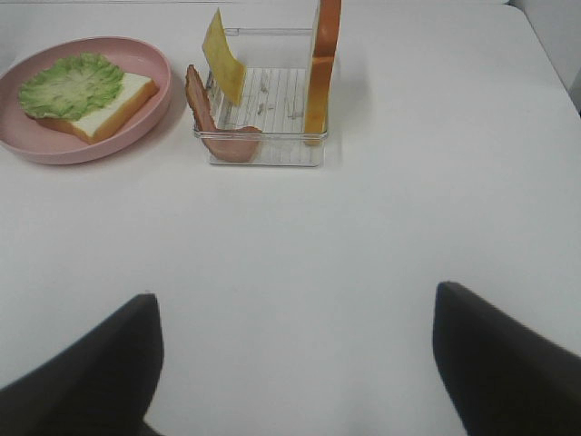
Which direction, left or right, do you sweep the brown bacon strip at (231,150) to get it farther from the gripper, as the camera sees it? left
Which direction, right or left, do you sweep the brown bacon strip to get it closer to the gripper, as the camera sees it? right
